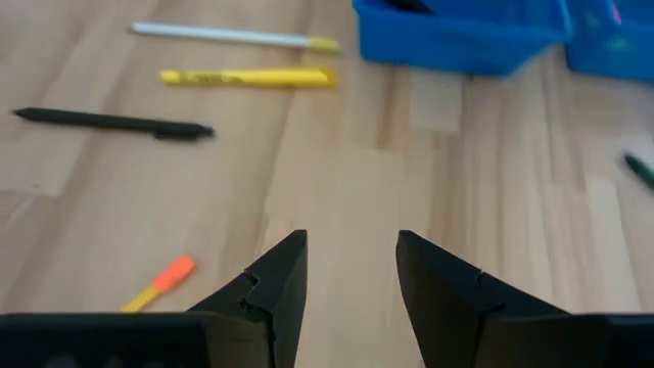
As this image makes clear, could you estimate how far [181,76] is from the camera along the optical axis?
0.256 meters

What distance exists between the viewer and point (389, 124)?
25.7 centimetres

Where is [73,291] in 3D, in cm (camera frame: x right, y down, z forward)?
(-15.3, 6.5, 20.0)

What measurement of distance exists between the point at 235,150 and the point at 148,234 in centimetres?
8.0

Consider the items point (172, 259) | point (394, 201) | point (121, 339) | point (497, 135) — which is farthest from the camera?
point (497, 135)

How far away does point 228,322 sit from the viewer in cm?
4.0

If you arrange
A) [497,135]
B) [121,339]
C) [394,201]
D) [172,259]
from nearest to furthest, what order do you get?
[121,339] → [172,259] → [394,201] → [497,135]

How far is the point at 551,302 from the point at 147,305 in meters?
0.254

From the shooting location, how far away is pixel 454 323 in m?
0.071

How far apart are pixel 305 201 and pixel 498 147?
0.508 feet

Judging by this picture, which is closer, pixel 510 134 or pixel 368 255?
pixel 368 255

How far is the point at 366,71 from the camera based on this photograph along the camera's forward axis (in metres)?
0.276

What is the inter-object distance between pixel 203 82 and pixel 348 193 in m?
0.144

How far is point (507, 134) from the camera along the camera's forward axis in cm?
26.0

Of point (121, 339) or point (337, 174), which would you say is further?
point (337, 174)

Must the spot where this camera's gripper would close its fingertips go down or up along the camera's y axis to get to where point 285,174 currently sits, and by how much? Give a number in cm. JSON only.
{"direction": "up", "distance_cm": 2.7}

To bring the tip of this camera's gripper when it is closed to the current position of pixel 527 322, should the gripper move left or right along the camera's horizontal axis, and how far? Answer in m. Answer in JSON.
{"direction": "right", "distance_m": 0.021}

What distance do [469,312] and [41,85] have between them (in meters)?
0.328

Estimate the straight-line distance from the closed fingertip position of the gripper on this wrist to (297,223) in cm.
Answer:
11.8

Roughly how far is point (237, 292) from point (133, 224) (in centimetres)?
18.8

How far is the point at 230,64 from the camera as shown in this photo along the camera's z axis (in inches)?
10.66

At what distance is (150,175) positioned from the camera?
23.1 cm

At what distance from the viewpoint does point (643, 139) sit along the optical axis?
0.869ft

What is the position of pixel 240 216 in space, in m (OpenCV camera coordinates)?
(-0.056, 0.021, 0.224)

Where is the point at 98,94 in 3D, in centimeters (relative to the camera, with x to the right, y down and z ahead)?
(-17.4, -7.0, 25.4)

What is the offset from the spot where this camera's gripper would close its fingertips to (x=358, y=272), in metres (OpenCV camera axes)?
(0.011, 0.037, 0.104)

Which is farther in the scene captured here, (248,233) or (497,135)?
(497,135)
